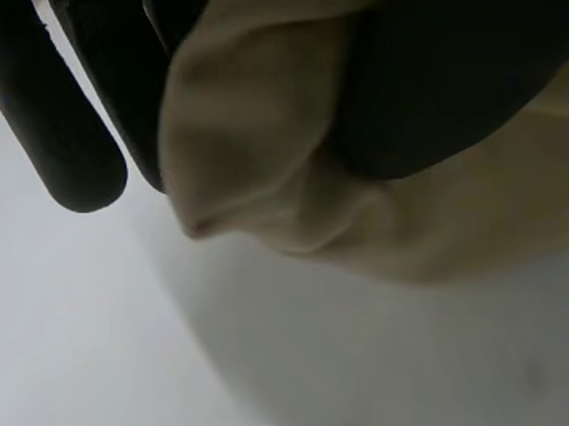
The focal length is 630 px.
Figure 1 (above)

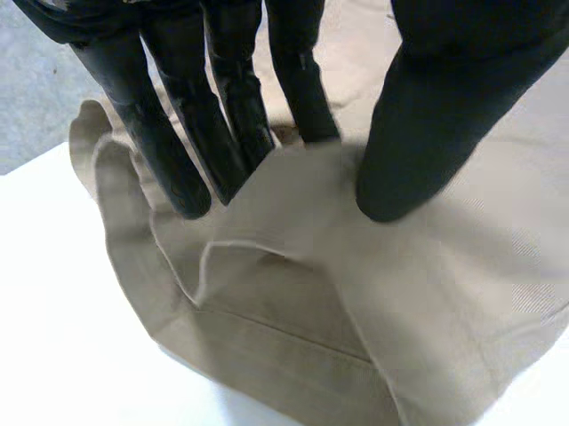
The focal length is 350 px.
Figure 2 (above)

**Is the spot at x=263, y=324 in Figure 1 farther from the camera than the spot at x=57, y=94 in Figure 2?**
no

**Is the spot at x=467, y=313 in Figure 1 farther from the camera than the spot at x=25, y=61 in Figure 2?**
no

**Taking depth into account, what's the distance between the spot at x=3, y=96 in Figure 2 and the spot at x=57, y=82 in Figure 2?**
3.1 in

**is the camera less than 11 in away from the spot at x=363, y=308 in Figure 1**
yes

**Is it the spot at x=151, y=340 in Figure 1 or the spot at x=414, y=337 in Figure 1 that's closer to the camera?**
the spot at x=414, y=337 in Figure 1

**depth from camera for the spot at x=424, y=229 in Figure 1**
5.7 in

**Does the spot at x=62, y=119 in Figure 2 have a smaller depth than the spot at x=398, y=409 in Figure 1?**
no

